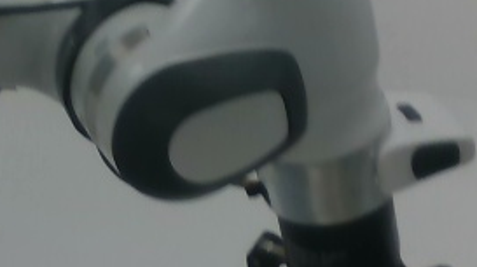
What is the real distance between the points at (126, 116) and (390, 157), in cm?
17.2
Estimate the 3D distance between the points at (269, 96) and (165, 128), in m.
0.06
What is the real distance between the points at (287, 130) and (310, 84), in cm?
3.0
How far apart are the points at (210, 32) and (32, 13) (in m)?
0.13
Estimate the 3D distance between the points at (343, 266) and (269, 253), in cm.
8.5
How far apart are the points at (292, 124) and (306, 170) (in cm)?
5.1
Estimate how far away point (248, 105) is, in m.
0.56
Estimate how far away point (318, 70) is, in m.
0.58
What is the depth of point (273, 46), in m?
0.57
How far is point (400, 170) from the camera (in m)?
0.64
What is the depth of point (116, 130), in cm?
56.9
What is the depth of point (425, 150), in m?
0.64
